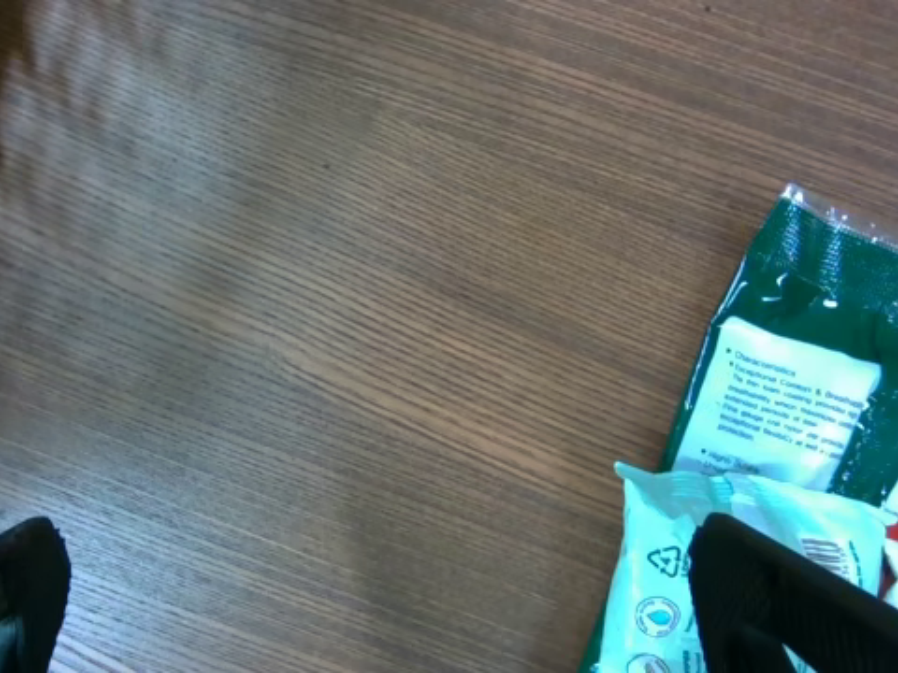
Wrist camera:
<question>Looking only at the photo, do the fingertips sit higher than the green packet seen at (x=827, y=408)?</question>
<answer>no</answer>
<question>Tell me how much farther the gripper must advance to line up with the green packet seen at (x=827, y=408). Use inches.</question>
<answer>3.9 inches</answer>
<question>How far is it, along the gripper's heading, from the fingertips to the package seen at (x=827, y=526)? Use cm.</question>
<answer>7.0 centimeters</answer>
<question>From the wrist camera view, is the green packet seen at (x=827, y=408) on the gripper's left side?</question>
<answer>no</answer>
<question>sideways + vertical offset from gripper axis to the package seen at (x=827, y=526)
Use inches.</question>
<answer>right by 5.4 inches, down by 2.4 inches</answer>
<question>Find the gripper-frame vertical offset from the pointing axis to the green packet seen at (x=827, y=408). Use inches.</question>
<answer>down by 1.4 inches</answer>
